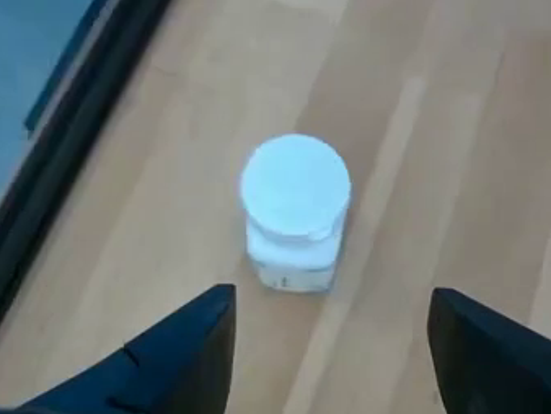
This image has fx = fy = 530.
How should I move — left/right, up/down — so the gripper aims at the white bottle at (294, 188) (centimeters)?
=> 0.8 cm left, 0.1 cm up
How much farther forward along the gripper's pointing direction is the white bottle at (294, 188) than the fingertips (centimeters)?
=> 8.6 cm
